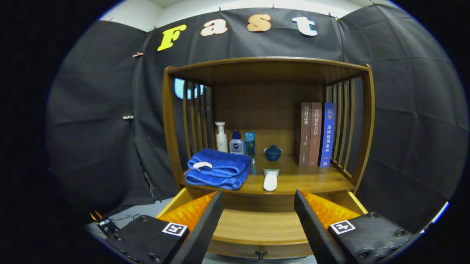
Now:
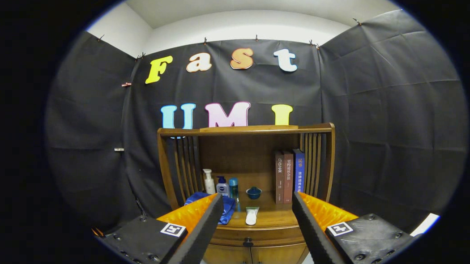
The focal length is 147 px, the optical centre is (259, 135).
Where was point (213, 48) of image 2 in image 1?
[229, 15]
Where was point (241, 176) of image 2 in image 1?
[258, 132]
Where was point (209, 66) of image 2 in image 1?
[224, 29]
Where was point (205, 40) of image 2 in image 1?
[220, 9]
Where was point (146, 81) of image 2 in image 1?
[158, 48]
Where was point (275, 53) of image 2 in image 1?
[294, 19]
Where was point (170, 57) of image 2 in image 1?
[184, 26]
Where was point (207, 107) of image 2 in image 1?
hidden
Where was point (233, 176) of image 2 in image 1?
[250, 131]
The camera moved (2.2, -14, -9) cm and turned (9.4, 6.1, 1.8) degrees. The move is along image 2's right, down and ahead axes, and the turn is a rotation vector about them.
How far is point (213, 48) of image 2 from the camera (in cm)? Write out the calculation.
Match in image 1: (229, 15)
Lens distortion: too large to triangulate
Depth by eye ≈ 105.0 cm
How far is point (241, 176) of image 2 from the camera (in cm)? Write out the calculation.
Match in image 1: (258, 132)
Lens distortion: too large to triangulate
Depth by eye ≈ 72.4 cm
